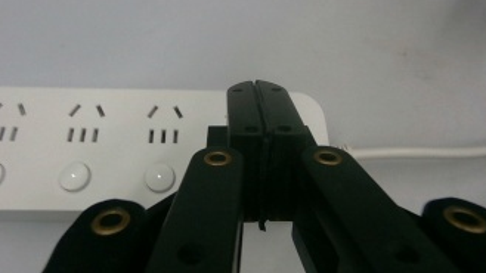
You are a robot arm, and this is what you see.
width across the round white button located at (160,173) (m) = 0.014
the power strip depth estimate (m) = 0.164
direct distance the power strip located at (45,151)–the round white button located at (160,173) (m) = 0.061
